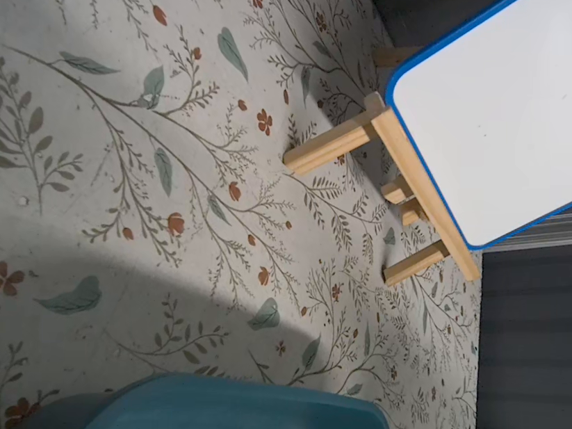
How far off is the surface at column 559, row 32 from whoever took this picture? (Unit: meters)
0.287 meters
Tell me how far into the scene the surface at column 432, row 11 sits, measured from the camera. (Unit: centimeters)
55.4 centimeters
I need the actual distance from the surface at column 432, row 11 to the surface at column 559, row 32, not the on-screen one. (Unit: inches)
11.4 inches
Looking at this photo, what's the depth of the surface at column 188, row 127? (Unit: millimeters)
273 millimeters
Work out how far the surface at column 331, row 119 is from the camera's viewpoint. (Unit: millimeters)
411 millimeters
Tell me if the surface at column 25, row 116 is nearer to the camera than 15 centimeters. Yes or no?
no
